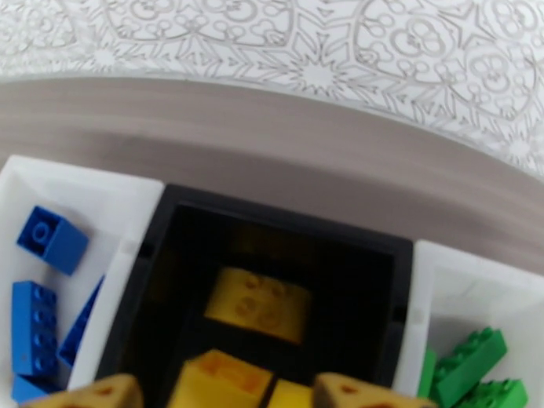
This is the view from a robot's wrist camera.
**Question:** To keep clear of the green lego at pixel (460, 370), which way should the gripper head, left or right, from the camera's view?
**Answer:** left

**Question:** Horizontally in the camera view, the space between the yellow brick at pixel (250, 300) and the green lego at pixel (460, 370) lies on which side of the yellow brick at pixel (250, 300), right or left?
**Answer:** right

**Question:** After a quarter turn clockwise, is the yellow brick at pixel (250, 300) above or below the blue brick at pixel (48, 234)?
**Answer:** below

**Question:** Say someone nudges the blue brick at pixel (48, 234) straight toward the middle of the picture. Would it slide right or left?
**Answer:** right

